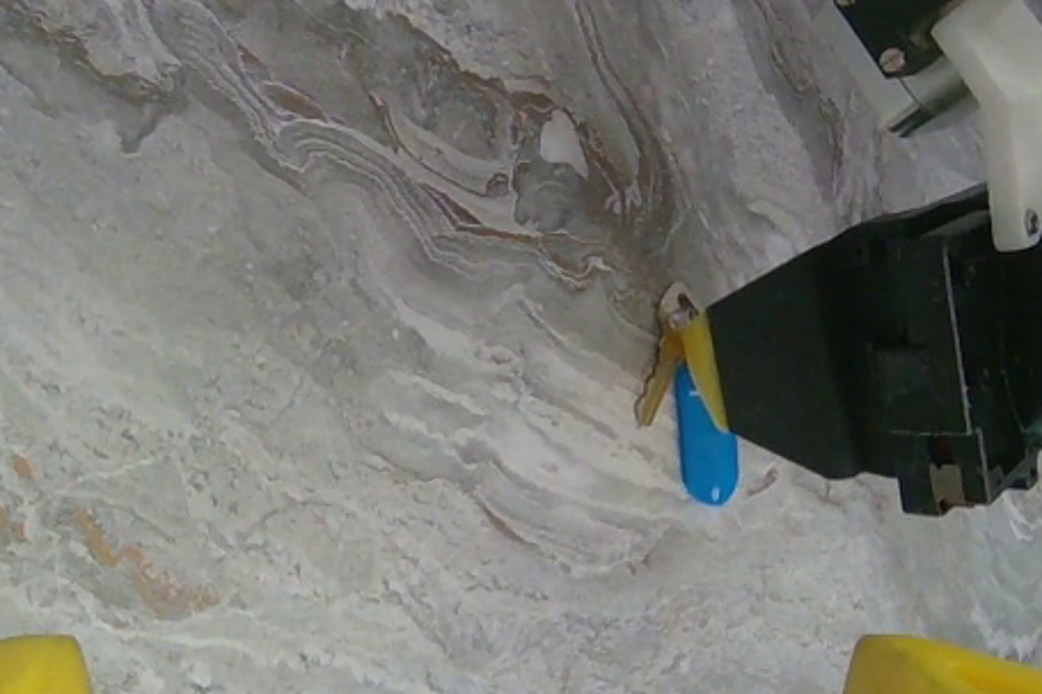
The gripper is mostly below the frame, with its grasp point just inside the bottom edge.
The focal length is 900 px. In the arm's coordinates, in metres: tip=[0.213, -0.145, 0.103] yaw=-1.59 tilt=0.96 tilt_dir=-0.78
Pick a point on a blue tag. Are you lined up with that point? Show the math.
Blue tag: pixel (708, 450)
Spot straight below the gripper: (99, 617)
Error right in the image ≈ 0.195 m
Error up in the image ≈ 0.040 m
Image right, in the arm's axes = (cos(yaw), sin(yaw)) = (cos(-1.59), sin(-1.59)) = (-0.019, -1.000)
Image up, in the arm's axes = (-sin(yaw), cos(yaw)) = (1.000, -0.019)
Move = error right · image right + error up · image up = 0.195 · (-0.019, -1.000) + 0.040 · (1.000, -0.019) = (0.036, -0.196) m
New position = tip + move = (0.213, -0.145) + (0.036, -0.196) = (0.249, -0.341) m
Distance to move = √(0.036² + (-0.196)²) = 0.199 m
Lined up (within 0.02 m)? 0.199 ≥ 0.02, so no
